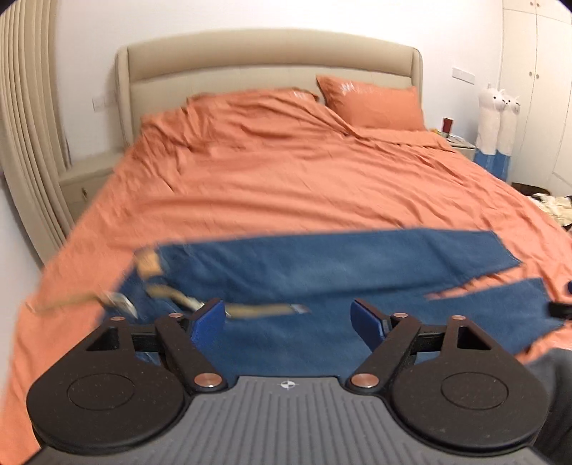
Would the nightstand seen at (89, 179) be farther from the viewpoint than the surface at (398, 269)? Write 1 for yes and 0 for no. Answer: 1
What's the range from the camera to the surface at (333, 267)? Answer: around 51.6 centimetres
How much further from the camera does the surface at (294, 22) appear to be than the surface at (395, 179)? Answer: around 32.6 centimetres
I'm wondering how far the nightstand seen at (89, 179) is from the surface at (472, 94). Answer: around 297.8 centimetres
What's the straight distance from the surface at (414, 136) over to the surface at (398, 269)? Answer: around 107.9 centimetres
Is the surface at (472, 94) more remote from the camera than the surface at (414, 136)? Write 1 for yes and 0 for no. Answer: 1
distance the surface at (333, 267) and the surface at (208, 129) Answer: around 85.6 centimetres
